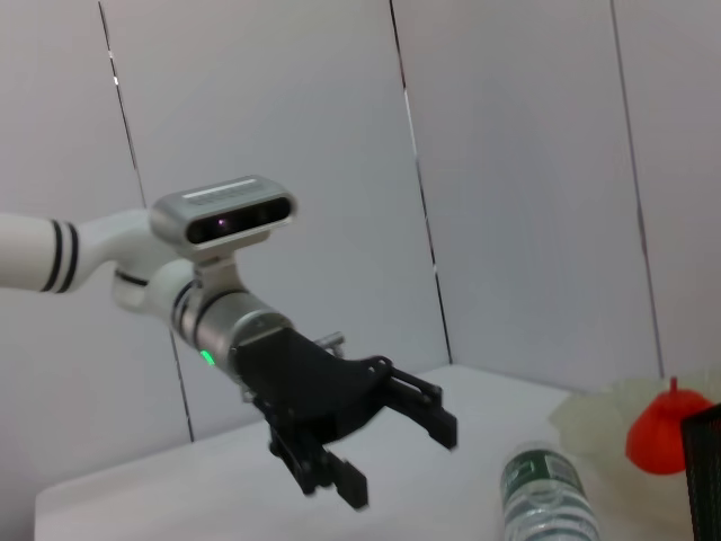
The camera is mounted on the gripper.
the spot at <536, 196> behind the spot at <605, 140> (depth): 11 cm.
the spot at <374, 159> behind the spot at <241, 466> (depth): 23 cm.
the spot at <446, 287> behind the spot at <701, 141> (depth): 42 cm.
